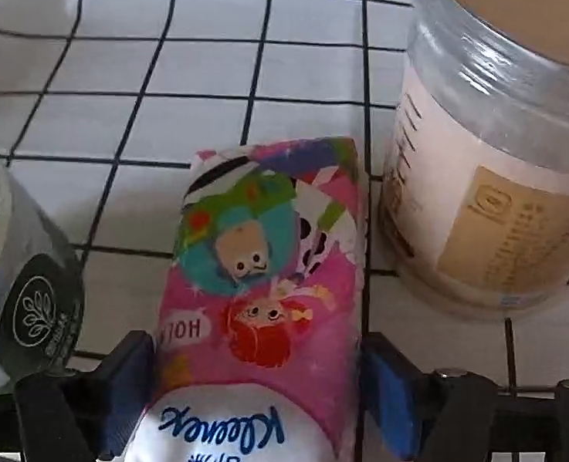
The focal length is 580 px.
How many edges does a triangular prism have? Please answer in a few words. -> Nine edges
Judging from the image, how far is the point at 169,450 from the point at 115,28? (Unit: inches) A rough figure will do. Answer in JSON. -> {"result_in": 8}
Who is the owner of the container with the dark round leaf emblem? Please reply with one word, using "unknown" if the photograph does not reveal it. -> Unknown
Which is farther from the spot the photo was taken from, the tan-lidded jar at 537,115 or the point at 115,28? Answer in JSON. -> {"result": "point at 115,28"}
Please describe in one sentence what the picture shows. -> A colourful pink Kleenex packet lies between two dark gripper fingers on a white surface with a black grid, with a container on either side of it.
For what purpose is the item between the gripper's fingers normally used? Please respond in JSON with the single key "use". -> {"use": "wiping the nose, face or hands"}
Work out how far the tissue pack at 263,309 is from the camera's viewpoint. (Unit: inches) A rough figure will do. Answer in JSON. -> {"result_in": 5}
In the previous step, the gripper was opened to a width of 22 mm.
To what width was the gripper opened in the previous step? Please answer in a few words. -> 22 mm
